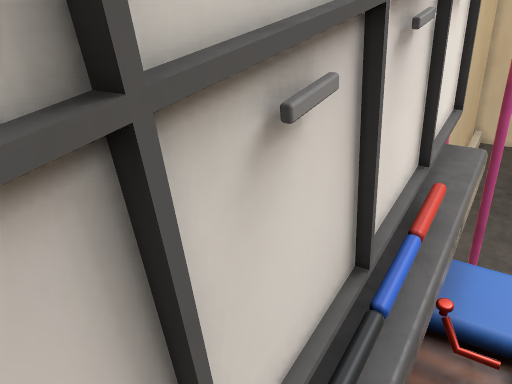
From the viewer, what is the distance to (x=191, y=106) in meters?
0.160

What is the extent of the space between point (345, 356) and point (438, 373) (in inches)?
8.24

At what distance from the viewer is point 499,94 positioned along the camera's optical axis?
2.515m

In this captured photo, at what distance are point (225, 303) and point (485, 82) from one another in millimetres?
2791

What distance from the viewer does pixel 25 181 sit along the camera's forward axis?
112 millimetres

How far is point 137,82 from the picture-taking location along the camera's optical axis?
0.384ft

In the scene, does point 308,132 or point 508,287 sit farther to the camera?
point 508,287

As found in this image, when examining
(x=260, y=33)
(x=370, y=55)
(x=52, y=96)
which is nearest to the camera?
(x=52, y=96)

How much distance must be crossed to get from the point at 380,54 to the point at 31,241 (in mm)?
255

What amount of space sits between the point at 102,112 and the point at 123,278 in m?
0.065

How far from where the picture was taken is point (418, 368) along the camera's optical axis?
52.1cm

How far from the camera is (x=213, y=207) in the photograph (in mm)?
186

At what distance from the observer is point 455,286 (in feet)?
1.921

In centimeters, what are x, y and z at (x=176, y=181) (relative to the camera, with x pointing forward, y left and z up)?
(16.2, 3.1, 0.4)

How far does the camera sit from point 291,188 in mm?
249

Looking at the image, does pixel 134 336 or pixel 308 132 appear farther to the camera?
pixel 308 132

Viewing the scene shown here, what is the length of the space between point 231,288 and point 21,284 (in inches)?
4.46

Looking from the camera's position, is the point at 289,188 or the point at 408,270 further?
the point at 408,270

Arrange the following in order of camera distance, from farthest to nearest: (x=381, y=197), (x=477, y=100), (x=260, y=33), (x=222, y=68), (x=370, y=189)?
(x=477, y=100), (x=381, y=197), (x=370, y=189), (x=260, y=33), (x=222, y=68)

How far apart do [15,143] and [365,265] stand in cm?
34.6

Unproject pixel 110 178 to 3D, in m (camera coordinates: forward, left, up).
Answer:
(0.135, 0.047, 0.004)

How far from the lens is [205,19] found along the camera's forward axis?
0.157 metres

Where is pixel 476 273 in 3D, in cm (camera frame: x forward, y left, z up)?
(60.3, -31.6, -11.7)
